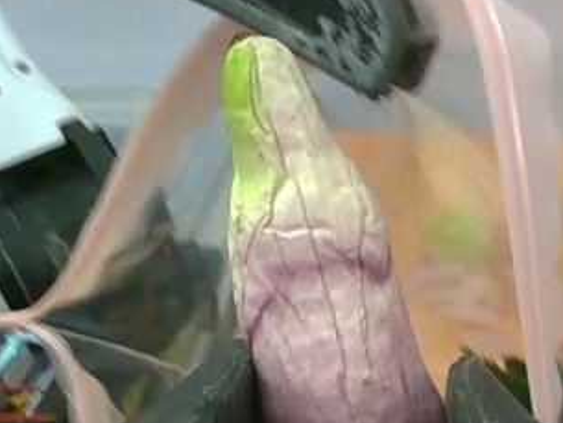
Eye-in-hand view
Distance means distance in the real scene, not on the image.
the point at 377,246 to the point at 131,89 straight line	0.65 meters
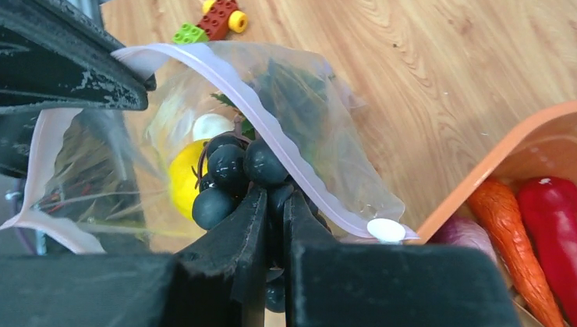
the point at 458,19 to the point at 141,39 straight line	0.44 meters
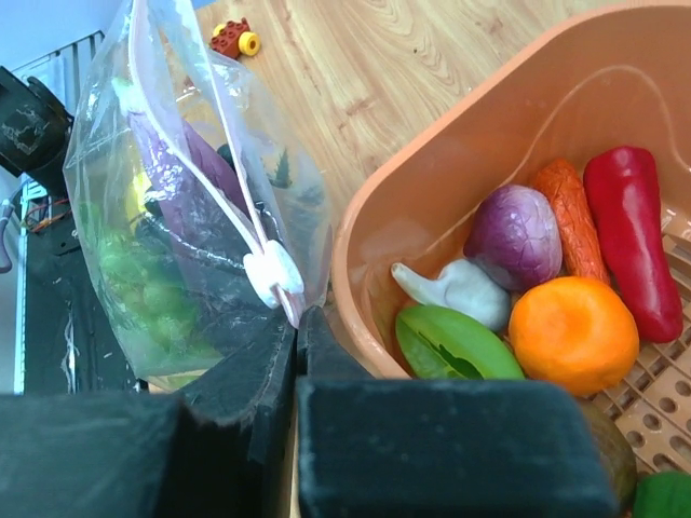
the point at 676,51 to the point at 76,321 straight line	0.53 meters
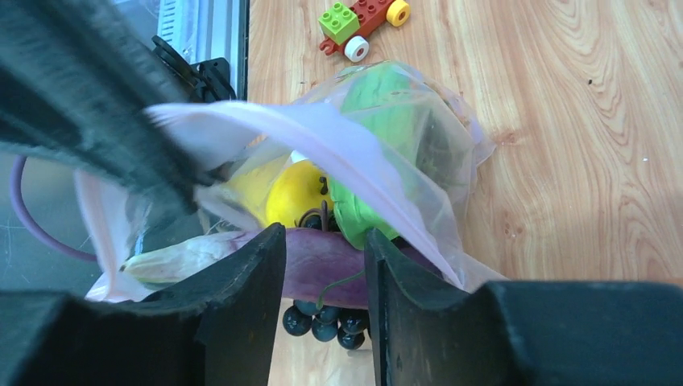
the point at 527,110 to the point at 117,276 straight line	0.37 meters
